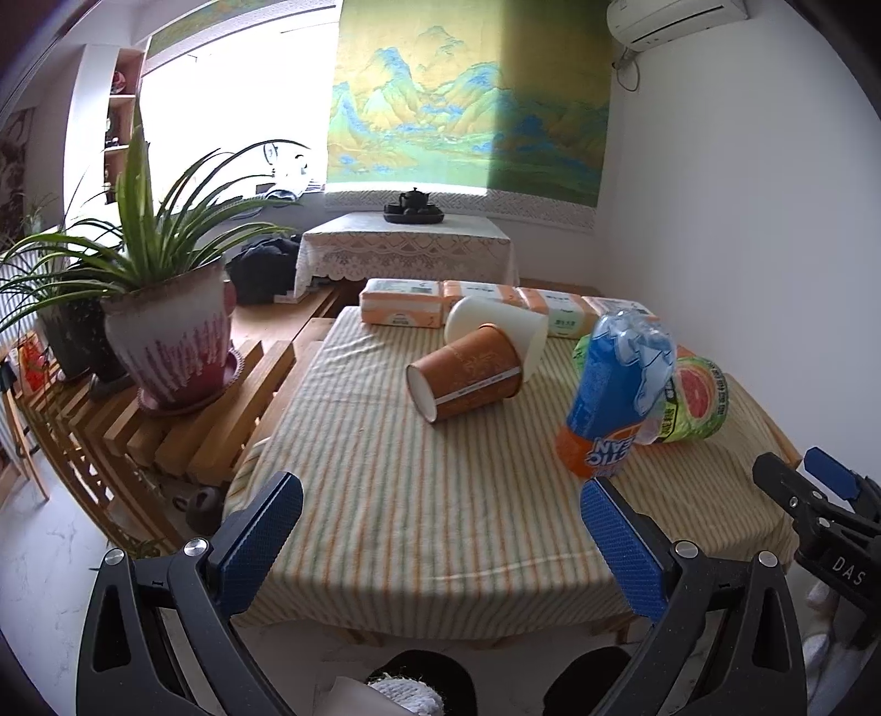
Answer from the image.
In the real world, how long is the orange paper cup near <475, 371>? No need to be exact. Around 0.10 m long.
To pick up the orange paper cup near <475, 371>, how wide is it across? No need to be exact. 0.06 m, roughly.
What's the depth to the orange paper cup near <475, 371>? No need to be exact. Estimated at 0.28 m.
